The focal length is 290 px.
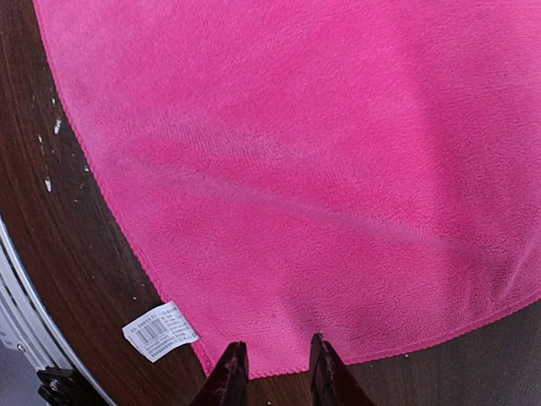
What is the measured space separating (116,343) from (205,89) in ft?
0.52

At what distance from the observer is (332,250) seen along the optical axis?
0.379ft

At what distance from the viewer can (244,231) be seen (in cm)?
11.7

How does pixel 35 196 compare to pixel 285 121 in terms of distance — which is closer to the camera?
pixel 285 121

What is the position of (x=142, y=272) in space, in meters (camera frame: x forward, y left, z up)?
(0.128, 0.065, -0.035)

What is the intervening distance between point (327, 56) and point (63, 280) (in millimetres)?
184

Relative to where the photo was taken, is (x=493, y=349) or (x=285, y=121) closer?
(x=285, y=121)

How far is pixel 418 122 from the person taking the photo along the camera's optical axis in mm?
98

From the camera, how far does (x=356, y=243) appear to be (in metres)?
0.11

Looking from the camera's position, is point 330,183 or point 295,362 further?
point 295,362

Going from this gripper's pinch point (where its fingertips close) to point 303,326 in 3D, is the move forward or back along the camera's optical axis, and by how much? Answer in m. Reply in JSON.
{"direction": "forward", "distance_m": 0.035}

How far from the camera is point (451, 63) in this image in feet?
0.29

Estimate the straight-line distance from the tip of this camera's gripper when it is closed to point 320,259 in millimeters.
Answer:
43

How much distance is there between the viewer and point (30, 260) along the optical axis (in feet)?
0.45

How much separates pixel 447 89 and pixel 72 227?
0.19 metres

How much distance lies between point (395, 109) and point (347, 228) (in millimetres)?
50

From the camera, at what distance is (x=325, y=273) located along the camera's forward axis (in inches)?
4.68

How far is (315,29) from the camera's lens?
93mm

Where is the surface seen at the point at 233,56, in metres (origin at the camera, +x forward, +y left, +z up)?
(0.099, 0.015, 0.055)

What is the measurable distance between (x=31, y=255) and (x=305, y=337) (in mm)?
175

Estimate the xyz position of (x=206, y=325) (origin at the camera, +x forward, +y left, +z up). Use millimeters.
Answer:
(132, 34, -62)

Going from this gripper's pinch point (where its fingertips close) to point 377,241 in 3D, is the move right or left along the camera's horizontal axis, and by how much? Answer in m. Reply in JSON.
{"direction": "right", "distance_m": 0.041}

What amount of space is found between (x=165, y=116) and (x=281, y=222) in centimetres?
6.4

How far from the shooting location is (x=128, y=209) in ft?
0.39

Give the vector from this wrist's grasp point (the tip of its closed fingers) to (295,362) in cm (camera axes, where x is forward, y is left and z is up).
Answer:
(4.2, -0.9, -3.0)
